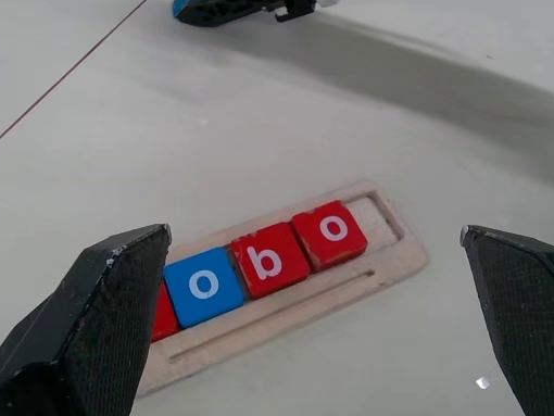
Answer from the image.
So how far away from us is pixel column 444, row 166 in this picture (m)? Approximately 0.246 m
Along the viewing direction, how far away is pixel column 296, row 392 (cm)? Approximately 17.3 cm
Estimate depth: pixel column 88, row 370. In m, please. Approximately 0.063 m
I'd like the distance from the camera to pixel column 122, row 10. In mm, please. Approximately 302 mm
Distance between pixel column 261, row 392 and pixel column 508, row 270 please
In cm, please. Approximately 12.1 cm
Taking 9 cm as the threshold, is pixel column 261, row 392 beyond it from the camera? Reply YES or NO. YES
